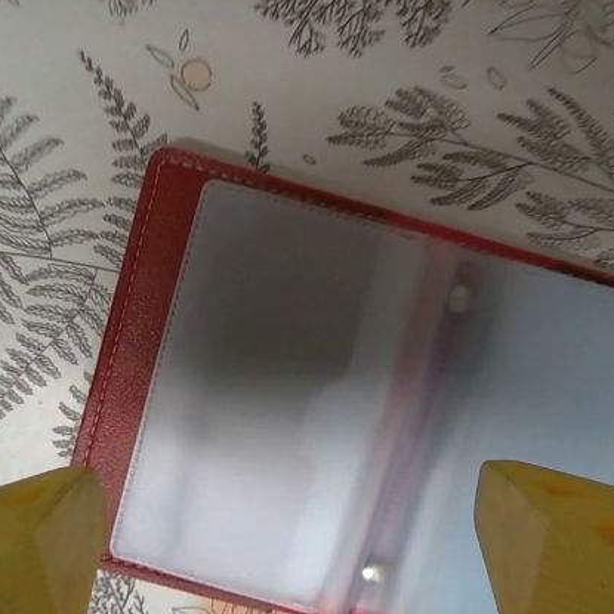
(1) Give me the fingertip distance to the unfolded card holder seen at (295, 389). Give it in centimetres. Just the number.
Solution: 5.2
